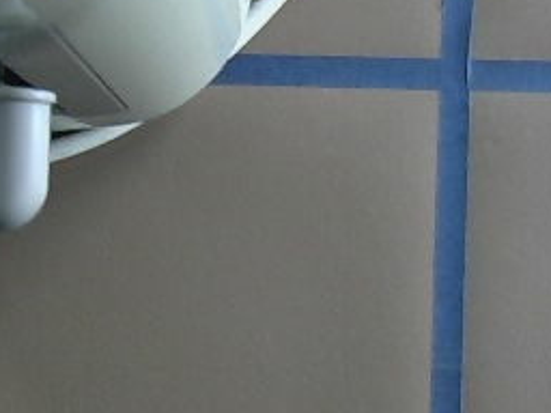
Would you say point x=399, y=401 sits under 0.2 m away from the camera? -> no
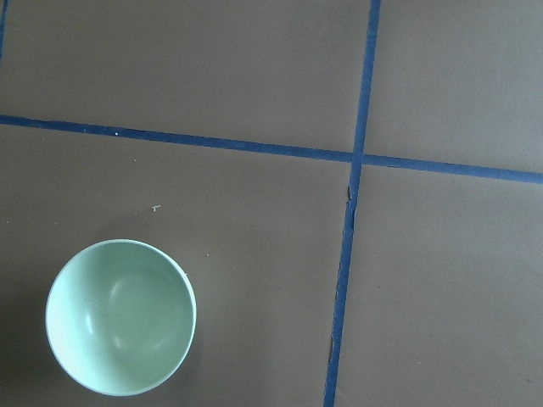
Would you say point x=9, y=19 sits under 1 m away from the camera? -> yes
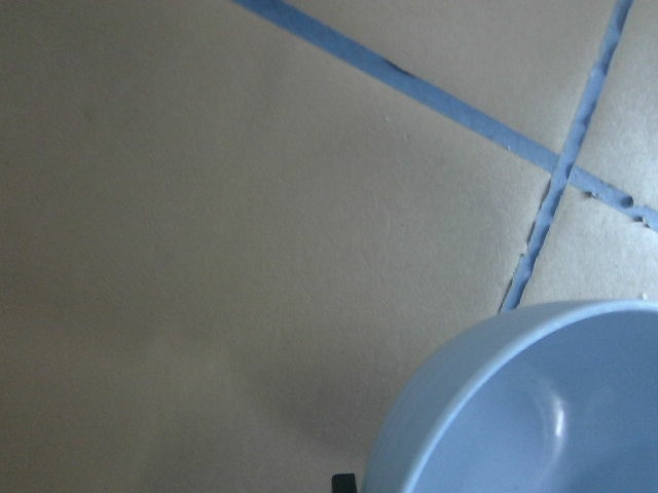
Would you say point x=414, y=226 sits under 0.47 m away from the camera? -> yes
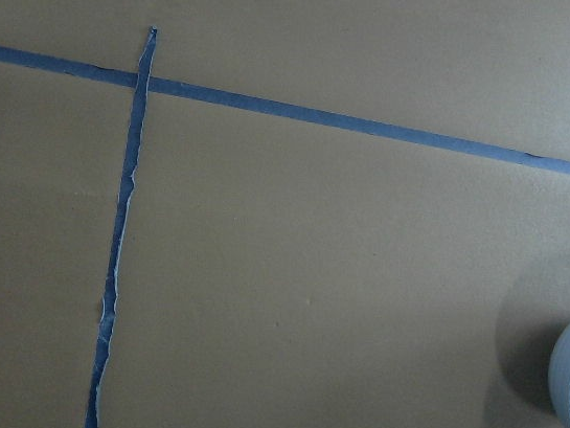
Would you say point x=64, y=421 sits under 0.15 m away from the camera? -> no
